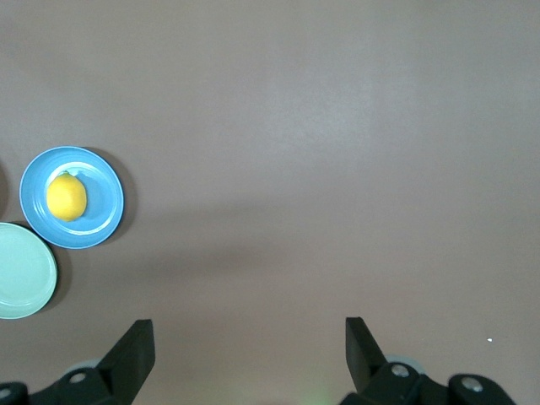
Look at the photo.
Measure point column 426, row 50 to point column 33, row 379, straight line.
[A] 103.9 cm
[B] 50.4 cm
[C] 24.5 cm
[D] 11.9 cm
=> [A]
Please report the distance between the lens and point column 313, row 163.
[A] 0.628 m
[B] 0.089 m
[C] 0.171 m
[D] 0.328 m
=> [A]
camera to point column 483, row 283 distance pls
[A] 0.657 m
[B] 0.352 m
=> [A]
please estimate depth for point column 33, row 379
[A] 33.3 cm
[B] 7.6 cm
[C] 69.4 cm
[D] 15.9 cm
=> [C]
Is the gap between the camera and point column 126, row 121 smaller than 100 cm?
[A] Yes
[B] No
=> [A]
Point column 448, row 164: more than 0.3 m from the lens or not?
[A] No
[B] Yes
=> [B]
